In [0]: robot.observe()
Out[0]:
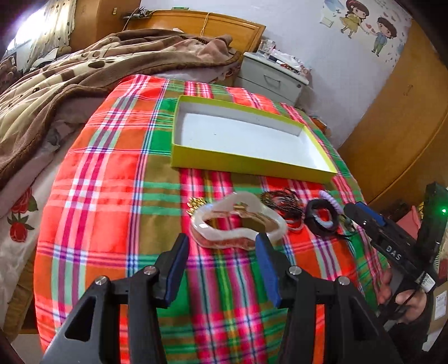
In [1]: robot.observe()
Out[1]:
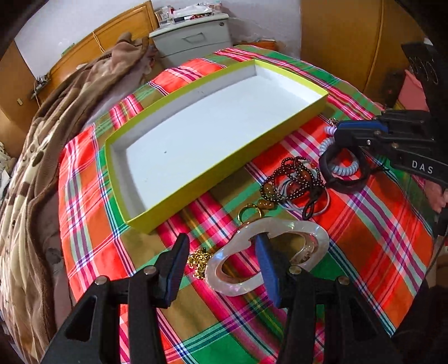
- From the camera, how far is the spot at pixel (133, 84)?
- The distance between the lens and the spot at pixel (133, 84) is 51.0 cm.
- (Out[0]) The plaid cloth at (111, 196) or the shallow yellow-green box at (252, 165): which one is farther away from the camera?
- In terms of distance to the camera, between the plaid cloth at (111, 196) and the shallow yellow-green box at (252, 165) the larger belongs to the shallow yellow-green box.
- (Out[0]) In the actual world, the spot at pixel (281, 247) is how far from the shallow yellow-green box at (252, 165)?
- The shallow yellow-green box at (252, 165) lies at a distance from the spot at pixel (281, 247) of about 11.0 cm.
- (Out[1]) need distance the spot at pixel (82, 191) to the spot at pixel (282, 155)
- Taking depth into account, the spot at pixel (82, 191) and the spot at pixel (282, 155) are 28.7 cm apart.
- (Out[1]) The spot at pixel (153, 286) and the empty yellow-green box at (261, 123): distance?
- Taking depth into account, the spot at pixel (153, 286) and the empty yellow-green box at (261, 123) are 19.9 cm apart.
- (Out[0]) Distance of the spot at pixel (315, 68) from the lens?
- The scene depth at the spot at pixel (315, 68) is 94.2 cm.
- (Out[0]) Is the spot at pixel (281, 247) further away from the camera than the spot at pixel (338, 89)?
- No
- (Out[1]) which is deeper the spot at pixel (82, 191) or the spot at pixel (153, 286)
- Of the spot at pixel (82, 191) and the spot at pixel (153, 286), the one with the larger depth is the spot at pixel (82, 191).
